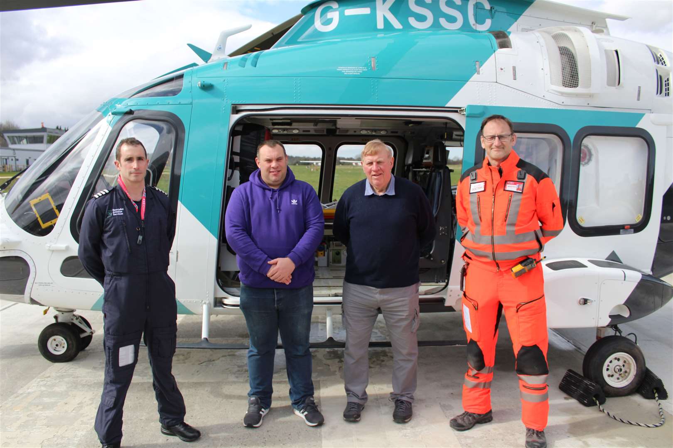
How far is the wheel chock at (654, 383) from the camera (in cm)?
348.0
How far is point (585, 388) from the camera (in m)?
3.391
